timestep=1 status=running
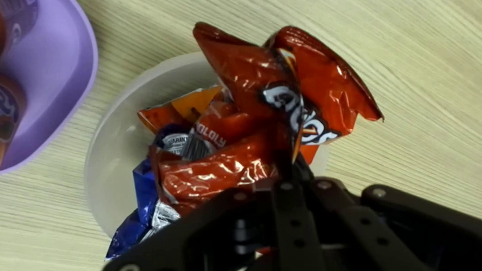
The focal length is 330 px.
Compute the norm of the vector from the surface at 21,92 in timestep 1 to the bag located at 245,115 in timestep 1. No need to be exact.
Looks like 206 millimetres.

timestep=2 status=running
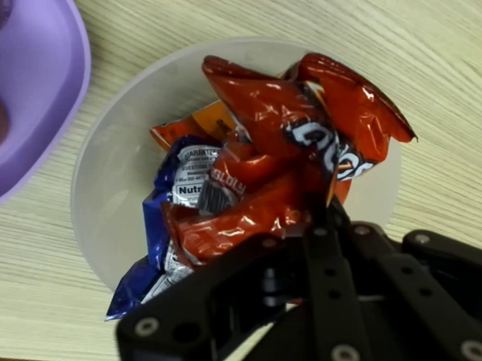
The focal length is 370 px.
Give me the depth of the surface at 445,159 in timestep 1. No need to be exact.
Maybe 479 millimetres.

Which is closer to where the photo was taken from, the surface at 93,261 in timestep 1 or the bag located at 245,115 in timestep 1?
Pretty sure it's the bag located at 245,115 in timestep 1.

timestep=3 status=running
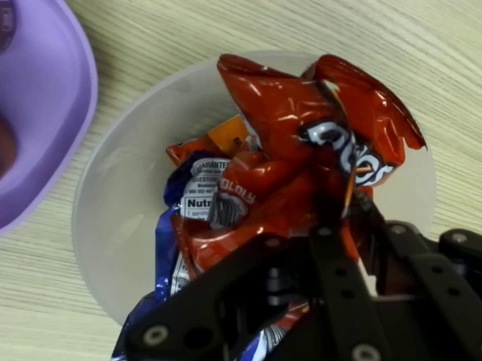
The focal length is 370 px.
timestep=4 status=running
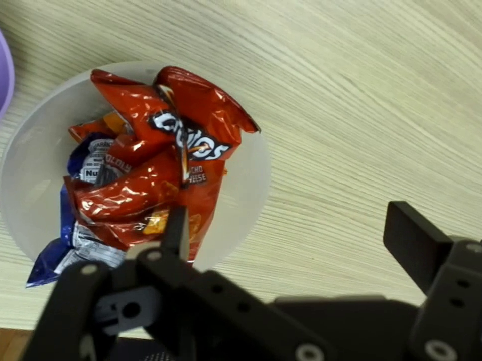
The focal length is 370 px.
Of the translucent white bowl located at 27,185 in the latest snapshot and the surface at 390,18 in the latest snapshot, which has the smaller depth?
Looks like the translucent white bowl located at 27,185 in the latest snapshot.

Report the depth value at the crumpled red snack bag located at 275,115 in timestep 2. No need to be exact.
It's about 145 millimetres away.

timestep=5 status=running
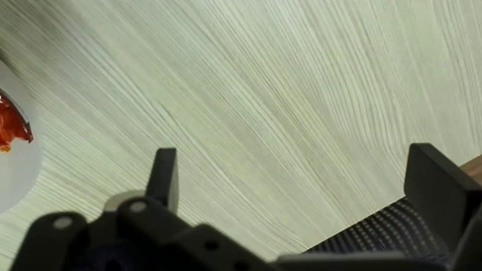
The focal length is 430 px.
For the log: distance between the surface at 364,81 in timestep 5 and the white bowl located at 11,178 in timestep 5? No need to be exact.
Roughly 400 millimetres.

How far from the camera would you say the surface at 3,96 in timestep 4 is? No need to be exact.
About 262 millimetres from the camera.

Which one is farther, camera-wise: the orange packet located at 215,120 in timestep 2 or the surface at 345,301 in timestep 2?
The orange packet located at 215,120 in timestep 2.

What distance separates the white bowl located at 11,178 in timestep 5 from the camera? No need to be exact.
I'd estimate 393 millimetres.

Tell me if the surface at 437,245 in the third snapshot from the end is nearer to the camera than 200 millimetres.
yes

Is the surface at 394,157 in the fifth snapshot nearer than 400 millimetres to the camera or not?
no

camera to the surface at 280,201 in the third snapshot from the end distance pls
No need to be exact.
I'd estimate 142 millimetres.

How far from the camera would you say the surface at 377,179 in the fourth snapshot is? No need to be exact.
460 millimetres from the camera.

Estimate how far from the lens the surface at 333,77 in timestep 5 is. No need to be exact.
502 millimetres, roughly.

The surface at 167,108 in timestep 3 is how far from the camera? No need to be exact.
The camera is 197 millimetres from the surface at 167,108 in timestep 3.

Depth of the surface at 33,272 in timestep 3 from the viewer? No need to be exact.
296 millimetres or so.

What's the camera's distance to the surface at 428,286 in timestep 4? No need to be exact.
I'd estimate 136 millimetres.

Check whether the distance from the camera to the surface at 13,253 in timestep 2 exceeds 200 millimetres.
yes

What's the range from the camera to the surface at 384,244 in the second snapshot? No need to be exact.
Roughly 119 millimetres from the viewpoint.

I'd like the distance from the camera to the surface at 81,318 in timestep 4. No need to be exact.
Estimated at 86 millimetres.

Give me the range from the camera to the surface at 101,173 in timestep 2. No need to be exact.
218 millimetres from the camera.

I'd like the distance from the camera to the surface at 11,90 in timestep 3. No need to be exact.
That's 232 millimetres.

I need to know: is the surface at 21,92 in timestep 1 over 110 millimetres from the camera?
yes

